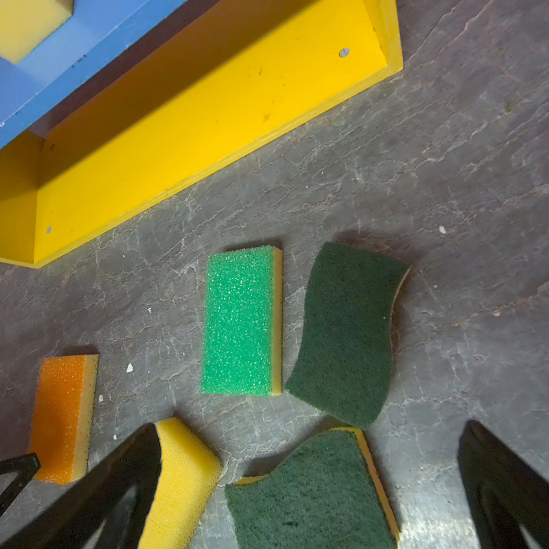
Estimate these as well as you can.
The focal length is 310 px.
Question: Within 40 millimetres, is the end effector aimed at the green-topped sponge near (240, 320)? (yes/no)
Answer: no

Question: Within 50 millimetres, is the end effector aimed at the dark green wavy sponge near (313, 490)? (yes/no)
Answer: no

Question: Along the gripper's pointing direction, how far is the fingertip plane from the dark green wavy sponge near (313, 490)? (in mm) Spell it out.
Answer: fifty-nine millimetres

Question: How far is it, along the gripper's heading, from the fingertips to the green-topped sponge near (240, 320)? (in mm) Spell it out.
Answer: one hundred fifty-one millimetres

